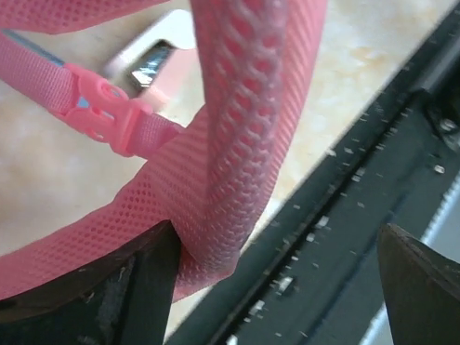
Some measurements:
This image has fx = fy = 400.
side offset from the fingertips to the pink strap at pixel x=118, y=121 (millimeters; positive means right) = -77
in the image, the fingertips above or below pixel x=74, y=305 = above
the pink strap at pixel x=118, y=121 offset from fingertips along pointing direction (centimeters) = 6.7
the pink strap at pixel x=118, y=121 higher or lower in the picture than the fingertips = higher
